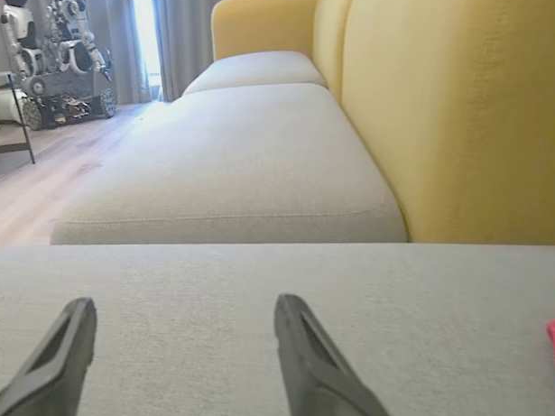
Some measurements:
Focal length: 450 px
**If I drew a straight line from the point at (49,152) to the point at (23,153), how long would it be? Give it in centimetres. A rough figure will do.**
18 centimeters

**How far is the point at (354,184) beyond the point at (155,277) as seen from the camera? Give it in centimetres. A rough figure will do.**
33 centimeters

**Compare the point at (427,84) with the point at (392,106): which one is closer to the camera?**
The point at (427,84)

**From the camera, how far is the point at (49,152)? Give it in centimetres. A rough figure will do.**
245 centimeters

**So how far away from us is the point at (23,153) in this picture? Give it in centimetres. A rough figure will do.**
248 centimeters

